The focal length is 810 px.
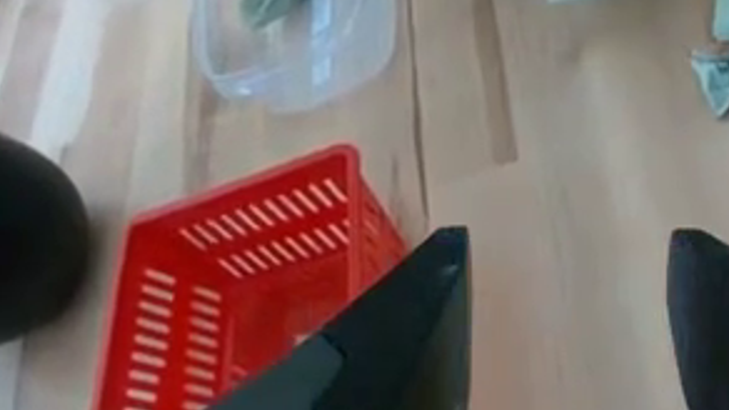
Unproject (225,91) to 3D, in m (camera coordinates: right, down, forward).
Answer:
(-0.062, -0.053, 0.385)

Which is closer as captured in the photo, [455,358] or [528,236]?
[455,358]

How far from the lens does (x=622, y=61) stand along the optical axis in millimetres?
323

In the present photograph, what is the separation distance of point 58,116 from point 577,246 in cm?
35.2

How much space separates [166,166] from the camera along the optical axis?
0.449 m

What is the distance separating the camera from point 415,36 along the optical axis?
1.288ft

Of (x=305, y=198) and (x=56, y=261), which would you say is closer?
(x=305, y=198)

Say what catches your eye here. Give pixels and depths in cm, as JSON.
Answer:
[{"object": "red basket", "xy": [230, 288], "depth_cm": 37.5}]

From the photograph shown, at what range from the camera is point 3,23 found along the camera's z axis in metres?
0.609

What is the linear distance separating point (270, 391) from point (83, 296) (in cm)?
39.2

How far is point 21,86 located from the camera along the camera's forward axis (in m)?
0.559

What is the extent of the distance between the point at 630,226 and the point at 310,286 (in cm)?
14.0

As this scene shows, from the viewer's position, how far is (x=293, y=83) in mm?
405

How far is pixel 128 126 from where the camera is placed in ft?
1.575

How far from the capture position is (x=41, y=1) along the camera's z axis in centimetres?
59.7

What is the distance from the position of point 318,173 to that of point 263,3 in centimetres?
15.9

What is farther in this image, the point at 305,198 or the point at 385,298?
the point at 305,198

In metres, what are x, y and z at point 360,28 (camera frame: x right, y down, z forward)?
(-0.001, -0.091, 0.415)
